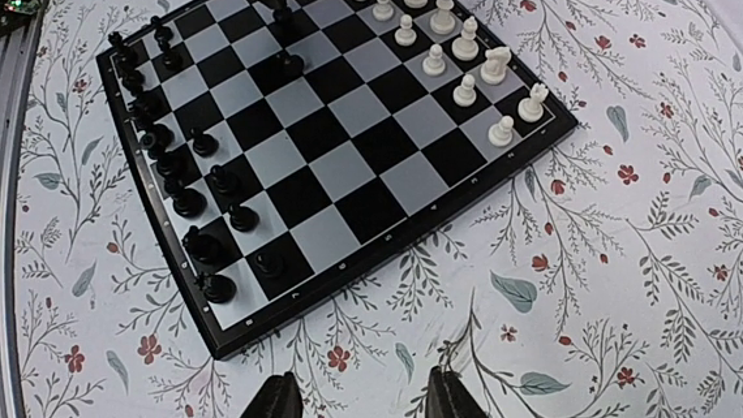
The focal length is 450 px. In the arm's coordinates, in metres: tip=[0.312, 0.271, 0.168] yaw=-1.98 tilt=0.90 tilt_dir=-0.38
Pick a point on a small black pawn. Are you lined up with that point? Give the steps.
Small black pawn: pixel (243, 216)
Where the gripper would land if it went straight down: (370, 379)
Offset right in the image ≈ -0.074 m
Offset up in the image ≈ 0.095 m
Image right, in the arm's axes = (cos(yaw), sin(yaw)) = (cos(-1.98), sin(-1.98)) = (-0.398, -0.917)
Image up, in the arm's axes = (-sin(yaw), cos(yaw)) = (0.917, -0.398)
Move = offset right × image right + offset up × image up = -0.074 × (-0.398, -0.917) + 0.095 × (0.917, -0.398) = (0.117, 0.030) m
Target = tip + move = (0.312, 0.271) + (0.117, 0.030) = (0.429, 0.301) m
Distance to move = √(0.117² + 0.030²) = 0.121 m
Lined up (within 0.02 m)? 0.121 ≥ 0.02, so no
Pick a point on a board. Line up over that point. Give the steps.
Board: pixel (356, 155)
Where the gripper would land if it went straight down: (370, 379)
Offset right in the image ≈ -0.005 m
Offset up in the image ≈ 0.137 m
Image right, in the arm's axes = (cos(yaw), sin(yaw)) = (cos(-1.98), sin(-1.98)) = (-0.398, -0.917)
Image up, in the arm's axes = (-sin(yaw), cos(yaw)) = (0.917, -0.398)
Move = offset right × image right + offset up × image up = -0.005 × (-0.398, -0.917) + 0.137 × (0.917, -0.398) = (0.128, -0.050) m
Target = tip + move = (0.312, 0.271) + (0.128, -0.050) = (0.440, 0.221) m
Distance to move = √(0.128² + (-0.050)²) = 0.137 m
Lined up already (within 0.02 m)? 0.137 ≥ 0.02, so no
